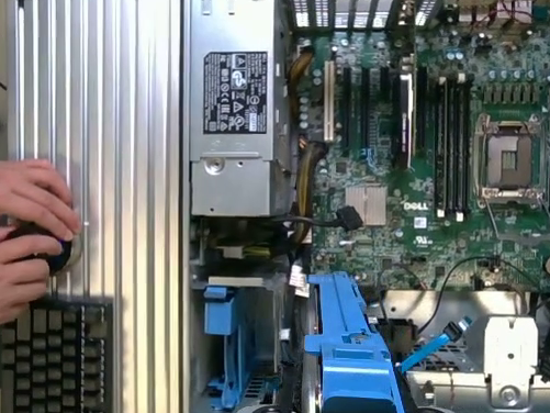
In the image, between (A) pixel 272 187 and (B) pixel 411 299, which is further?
(B) pixel 411 299

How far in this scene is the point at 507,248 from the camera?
457 millimetres

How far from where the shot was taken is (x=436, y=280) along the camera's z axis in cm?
46.8

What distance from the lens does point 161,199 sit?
52.9cm

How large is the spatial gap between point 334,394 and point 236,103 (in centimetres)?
28.3

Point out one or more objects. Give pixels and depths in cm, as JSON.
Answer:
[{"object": "drive cage", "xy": [503, 367], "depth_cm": 37.9}, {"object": "keyboard", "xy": [54, 379], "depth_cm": 51.1}]

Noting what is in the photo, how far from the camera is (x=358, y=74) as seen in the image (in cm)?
47.8

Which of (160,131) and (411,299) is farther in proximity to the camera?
(160,131)

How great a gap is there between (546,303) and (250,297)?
0.329 metres

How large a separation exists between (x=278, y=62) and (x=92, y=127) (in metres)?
0.284

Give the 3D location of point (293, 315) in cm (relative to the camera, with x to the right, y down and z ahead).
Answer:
(1.9, 11.2, 43.8)

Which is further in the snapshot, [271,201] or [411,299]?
[411,299]

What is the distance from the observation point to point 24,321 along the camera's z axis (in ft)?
1.681

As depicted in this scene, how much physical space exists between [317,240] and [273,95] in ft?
0.631

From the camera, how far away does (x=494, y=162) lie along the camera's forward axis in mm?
456

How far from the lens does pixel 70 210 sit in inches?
20.21

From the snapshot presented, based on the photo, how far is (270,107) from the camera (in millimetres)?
342

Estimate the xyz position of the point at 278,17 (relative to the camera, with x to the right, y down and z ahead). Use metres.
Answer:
(0.003, -0.159, 0.367)
